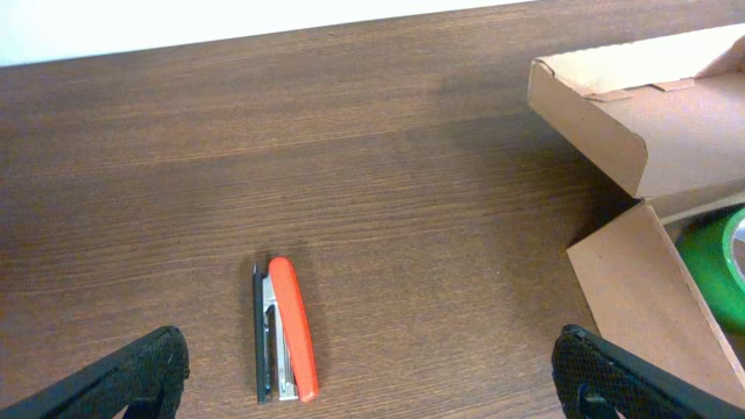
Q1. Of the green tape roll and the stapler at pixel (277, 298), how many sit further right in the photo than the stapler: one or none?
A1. one

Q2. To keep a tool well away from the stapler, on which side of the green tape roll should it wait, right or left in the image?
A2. right

